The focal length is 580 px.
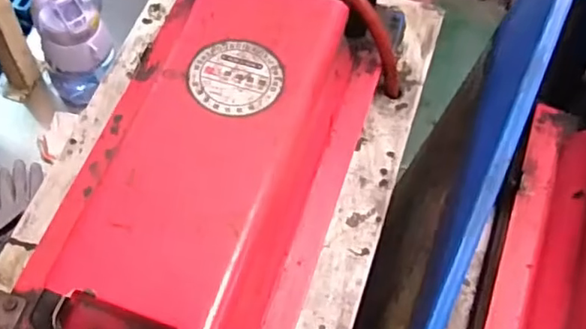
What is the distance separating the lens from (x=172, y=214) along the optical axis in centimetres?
52.0

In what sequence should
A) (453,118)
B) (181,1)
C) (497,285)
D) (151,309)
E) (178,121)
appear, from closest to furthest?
1. (151,309)
2. (178,121)
3. (497,285)
4. (181,1)
5. (453,118)

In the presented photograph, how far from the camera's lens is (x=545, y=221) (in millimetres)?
662

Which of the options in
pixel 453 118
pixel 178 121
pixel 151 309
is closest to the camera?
pixel 151 309

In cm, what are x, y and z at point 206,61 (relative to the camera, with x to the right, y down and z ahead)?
(-9.3, -10.7, 61.2)

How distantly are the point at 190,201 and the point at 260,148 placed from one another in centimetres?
8.9

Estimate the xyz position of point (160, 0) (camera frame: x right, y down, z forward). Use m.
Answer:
(-0.193, -0.234, 0.830)

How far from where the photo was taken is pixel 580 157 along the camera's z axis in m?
0.697

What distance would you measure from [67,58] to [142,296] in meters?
0.489

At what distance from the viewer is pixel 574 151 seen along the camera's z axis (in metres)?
0.707

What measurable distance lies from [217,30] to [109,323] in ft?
1.086

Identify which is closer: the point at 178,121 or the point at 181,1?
the point at 178,121

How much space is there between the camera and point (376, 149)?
750mm

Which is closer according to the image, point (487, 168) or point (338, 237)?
point (487, 168)

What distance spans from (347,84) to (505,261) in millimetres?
265

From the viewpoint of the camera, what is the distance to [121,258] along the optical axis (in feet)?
1.614

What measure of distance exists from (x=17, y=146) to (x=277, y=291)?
497mm

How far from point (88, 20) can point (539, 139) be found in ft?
1.943

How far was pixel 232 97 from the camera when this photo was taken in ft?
1.943

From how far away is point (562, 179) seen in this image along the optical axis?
27.00 inches

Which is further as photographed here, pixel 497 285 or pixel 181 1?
pixel 181 1

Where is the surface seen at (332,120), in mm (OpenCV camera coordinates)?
(42, -50, 697)

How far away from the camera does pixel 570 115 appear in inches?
29.27
